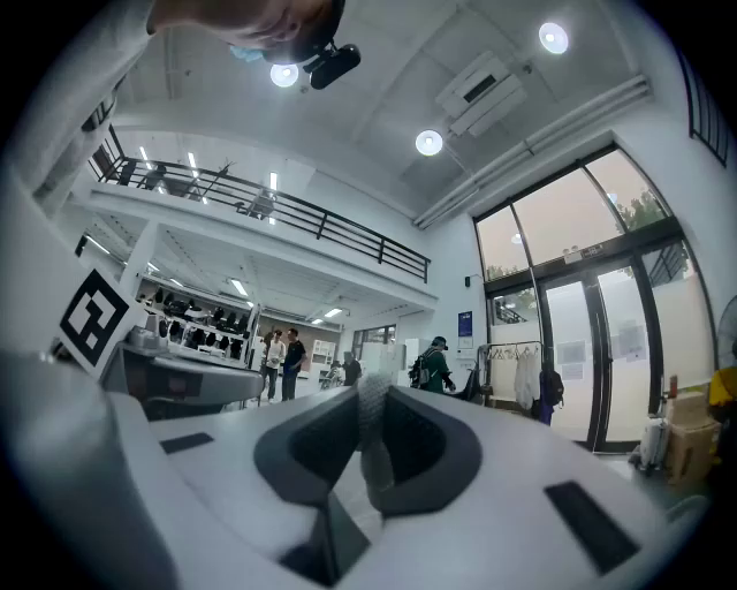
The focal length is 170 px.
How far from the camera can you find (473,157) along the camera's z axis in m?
2.917

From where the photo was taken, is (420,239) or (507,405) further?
(420,239)

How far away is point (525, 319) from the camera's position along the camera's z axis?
2258mm

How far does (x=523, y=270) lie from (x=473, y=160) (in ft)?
8.966

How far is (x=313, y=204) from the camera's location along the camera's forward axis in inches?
112.39

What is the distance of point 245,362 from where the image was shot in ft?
7.781

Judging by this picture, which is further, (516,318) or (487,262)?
(487,262)

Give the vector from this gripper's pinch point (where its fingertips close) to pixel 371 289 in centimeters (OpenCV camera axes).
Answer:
(0.5, -24.6, 300.6)

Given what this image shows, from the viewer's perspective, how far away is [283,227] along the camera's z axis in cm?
239.4

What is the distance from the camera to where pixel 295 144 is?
2955mm

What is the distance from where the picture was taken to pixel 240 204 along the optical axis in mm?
2423

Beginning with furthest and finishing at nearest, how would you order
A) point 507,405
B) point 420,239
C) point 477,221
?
point 420,239 → point 477,221 → point 507,405

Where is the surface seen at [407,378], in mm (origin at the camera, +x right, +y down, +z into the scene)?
(705, 1546, 3261)

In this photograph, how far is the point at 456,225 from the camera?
374.4 cm

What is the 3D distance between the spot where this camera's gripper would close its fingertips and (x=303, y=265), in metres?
2.714

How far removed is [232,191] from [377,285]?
3277 mm

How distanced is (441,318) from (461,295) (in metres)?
0.620

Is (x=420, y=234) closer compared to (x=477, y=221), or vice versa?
(x=477, y=221)

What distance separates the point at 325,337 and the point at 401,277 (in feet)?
14.093

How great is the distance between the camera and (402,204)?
418.1 centimetres

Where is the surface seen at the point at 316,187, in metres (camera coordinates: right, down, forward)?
(-1.170, -2.398, 3.219)

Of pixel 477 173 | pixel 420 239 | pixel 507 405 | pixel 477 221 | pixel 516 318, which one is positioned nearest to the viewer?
pixel 507 405

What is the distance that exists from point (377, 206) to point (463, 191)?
2036 millimetres

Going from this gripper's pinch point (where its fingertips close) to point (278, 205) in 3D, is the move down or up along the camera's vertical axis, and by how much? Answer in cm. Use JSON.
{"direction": "up", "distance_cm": 174.8}

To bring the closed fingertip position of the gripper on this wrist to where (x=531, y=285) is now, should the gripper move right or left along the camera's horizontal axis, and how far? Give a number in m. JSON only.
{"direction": "right", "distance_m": 2.644}

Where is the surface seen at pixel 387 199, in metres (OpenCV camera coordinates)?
(0.399, -2.511, 3.985)

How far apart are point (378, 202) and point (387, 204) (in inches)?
10.34
